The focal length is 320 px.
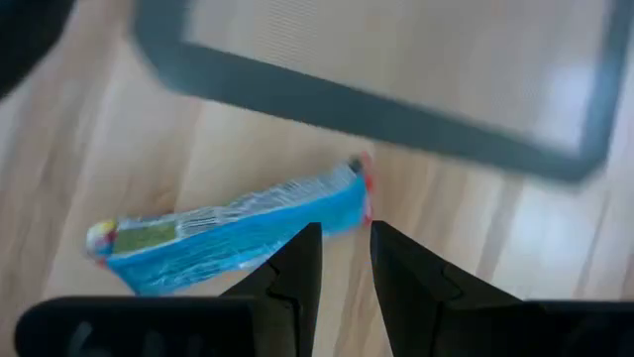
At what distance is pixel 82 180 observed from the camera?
151 millimetres

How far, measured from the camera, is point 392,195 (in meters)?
0.191

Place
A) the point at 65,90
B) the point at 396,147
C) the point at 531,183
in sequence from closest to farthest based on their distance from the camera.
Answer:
1. the point at 65,90
2. the point at 396,147
3. the point at 531,183

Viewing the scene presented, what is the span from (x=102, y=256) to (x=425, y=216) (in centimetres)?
17.3

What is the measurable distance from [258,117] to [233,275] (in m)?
0.083

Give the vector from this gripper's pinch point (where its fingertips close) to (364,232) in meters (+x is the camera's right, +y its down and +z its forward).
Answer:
(0.016, 0.011, 0.078)

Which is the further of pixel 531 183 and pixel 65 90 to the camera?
pixel 531 183

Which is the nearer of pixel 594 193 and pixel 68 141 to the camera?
pixel 68 141

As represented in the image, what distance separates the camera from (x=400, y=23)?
0.186m

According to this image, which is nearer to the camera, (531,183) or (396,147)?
(396,147)

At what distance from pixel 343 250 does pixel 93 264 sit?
0.417 feet

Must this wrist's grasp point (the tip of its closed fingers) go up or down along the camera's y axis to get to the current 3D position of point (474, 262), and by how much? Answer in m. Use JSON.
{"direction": "down", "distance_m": 0.034}

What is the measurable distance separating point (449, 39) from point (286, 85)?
105 millimetres

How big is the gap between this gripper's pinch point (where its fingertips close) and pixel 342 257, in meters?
0.080

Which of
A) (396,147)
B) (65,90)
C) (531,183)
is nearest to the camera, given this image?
(65,90)

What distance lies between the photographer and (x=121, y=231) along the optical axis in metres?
0.147

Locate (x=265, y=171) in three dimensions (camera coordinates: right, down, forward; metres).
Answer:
(-0.029, -0.006, 0.172)

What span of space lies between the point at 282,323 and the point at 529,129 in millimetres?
230

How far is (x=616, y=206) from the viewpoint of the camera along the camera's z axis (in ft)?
0.782

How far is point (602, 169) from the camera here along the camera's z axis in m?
0.232

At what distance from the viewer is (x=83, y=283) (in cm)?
15.3

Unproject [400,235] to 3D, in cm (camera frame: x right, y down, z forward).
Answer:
(2.3, 1.6, 9.3)

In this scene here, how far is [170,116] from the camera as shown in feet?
0.520

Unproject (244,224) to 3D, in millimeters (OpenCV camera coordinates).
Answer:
(-36, 21, 155)

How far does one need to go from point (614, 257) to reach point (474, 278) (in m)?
0.261

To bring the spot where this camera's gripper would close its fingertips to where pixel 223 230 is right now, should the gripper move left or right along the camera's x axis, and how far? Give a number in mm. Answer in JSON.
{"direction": "left", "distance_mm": 56}

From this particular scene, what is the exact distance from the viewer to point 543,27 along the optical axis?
0.692ft
